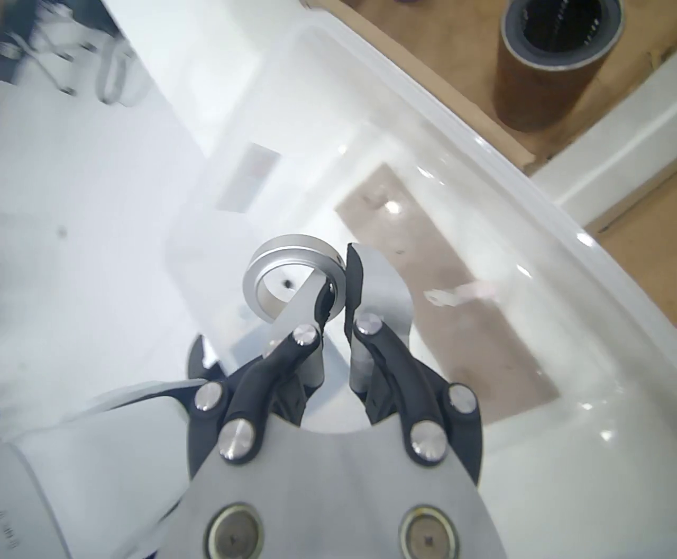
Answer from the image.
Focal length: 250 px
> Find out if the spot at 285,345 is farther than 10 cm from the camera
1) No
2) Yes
1
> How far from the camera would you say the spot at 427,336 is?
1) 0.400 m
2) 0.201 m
2
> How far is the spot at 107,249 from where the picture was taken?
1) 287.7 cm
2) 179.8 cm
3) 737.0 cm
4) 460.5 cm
2
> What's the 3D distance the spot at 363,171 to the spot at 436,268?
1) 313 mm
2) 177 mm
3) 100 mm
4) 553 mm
3
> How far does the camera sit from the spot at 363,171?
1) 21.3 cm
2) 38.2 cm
1
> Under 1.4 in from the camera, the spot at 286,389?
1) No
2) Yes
1
